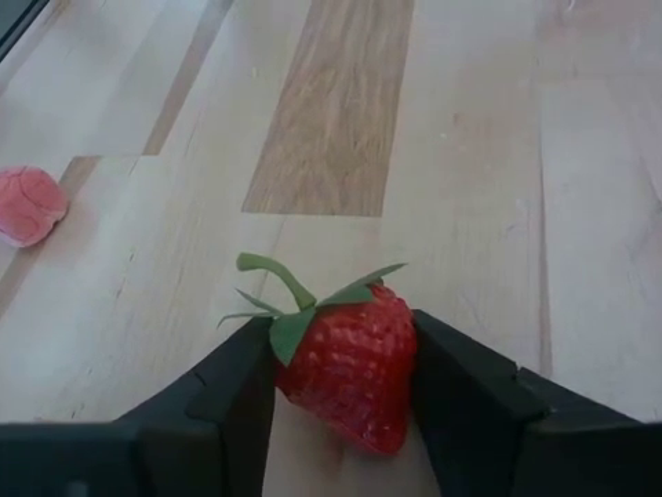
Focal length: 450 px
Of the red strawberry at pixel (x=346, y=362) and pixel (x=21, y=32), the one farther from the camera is pixel (x=21, y=32).
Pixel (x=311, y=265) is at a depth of 129 mm.
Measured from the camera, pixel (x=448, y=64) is 161 mm away.
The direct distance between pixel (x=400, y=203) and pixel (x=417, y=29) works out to 83 mm.
